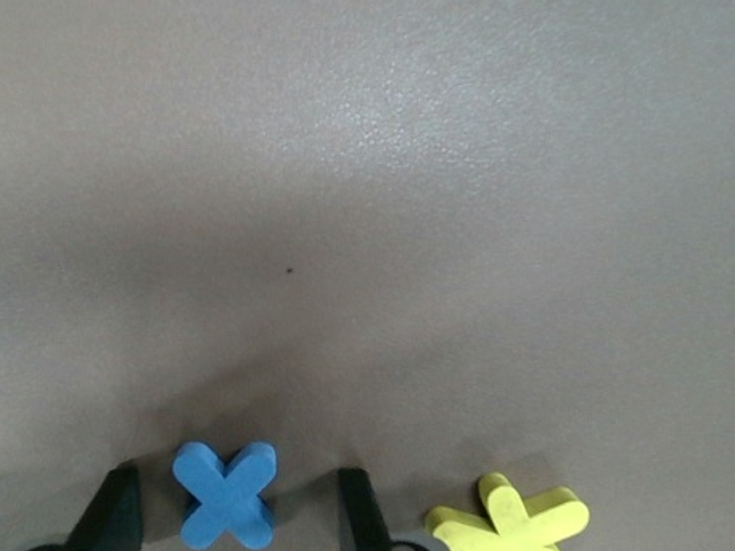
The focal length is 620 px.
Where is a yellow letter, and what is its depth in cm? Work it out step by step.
Location: (510, 521)
Edges: (436, 507), (571, 538)
Span in the image = sqrt((571 - 436)^2 + (538 - 507)^2) = 139 px
Real span: about 3.1 cm
Distance from the camera = focal length * real span / span in the image = 620 * 3.1 / 139 = 13.8 cm
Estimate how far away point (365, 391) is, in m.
0.148
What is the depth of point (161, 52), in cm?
13.9
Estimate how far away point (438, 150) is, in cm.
14.1
